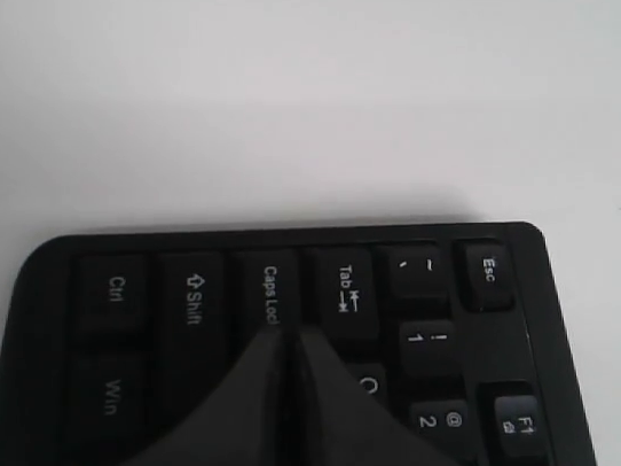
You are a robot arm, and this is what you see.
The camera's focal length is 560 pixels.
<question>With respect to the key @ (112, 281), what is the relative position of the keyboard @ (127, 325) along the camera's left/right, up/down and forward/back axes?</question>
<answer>Right 0.5cm, then down 1.0cm, then back 0.4cm</answer>
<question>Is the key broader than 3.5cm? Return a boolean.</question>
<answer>False</answer>
